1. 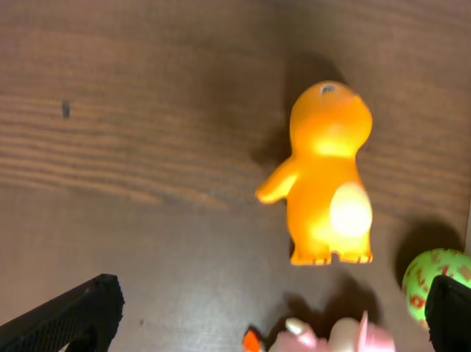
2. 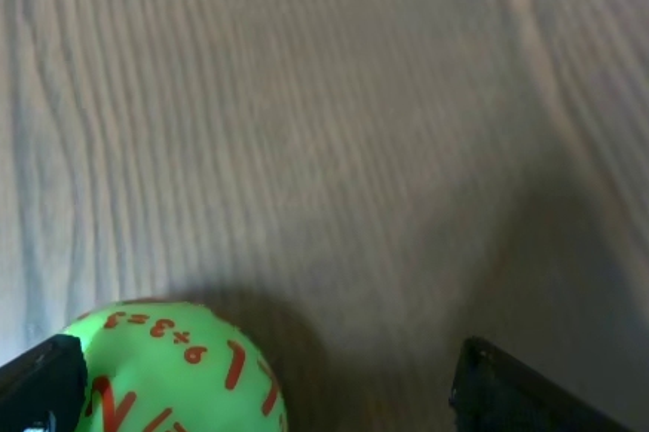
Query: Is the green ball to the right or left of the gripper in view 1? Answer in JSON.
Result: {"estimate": "right"}
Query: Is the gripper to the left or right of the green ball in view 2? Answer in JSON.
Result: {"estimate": "right"}
